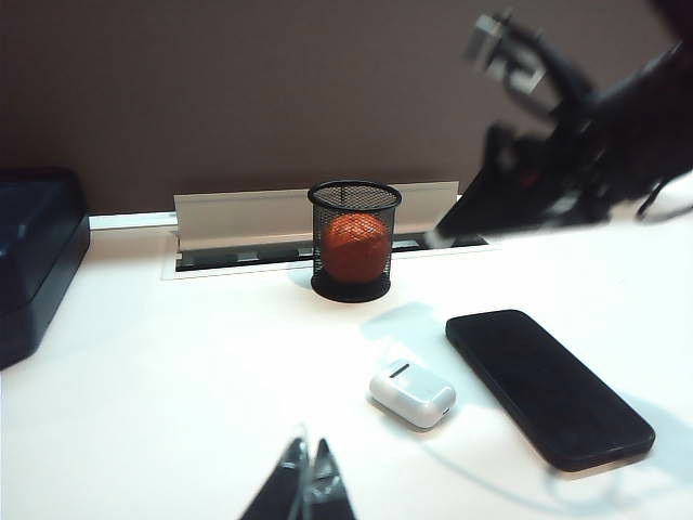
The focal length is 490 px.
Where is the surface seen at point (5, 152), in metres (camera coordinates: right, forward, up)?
(-0.384, 0.540, 0.120)

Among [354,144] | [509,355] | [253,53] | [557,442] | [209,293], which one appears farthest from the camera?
[354,144]

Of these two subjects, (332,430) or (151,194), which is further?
(151,194)

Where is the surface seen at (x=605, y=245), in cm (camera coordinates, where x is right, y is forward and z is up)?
(31.7, 62.5, 2.0)

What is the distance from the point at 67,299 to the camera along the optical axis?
0.468 meters

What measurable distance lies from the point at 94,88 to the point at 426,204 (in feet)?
1.366

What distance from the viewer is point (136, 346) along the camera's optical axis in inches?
16.00

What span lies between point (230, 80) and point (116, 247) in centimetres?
23.5

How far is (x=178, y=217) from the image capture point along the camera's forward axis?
1.945 feet

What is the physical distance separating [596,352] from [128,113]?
21.16 inches

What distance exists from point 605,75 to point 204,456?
2.306 feet

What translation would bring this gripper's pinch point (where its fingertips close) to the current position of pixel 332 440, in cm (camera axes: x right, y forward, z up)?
(-0.6, 22.5, -7.8)

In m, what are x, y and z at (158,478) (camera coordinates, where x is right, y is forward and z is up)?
(-0.116, 0.290, -0.127)

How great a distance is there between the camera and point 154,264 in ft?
1.775

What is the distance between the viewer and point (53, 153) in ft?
1.818

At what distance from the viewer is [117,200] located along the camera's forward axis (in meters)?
0.597

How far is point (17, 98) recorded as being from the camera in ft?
1.706

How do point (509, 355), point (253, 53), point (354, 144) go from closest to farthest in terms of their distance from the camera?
point (509, 355), point (253, 53), point (354, 144)

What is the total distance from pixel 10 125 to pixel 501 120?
598 mm

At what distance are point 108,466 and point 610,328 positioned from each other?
1.358ft

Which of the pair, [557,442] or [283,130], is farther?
[283,130]

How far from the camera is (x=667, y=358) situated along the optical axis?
16.20 inches

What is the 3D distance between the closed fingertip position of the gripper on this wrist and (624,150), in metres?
0.234

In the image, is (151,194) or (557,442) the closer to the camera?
(557,442)

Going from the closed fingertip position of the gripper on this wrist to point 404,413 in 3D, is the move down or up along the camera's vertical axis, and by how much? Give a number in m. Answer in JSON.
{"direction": "down", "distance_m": 0.064}

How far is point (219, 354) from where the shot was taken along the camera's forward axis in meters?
0.399

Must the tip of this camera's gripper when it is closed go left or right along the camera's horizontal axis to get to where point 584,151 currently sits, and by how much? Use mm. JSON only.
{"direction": "right", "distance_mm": 130}
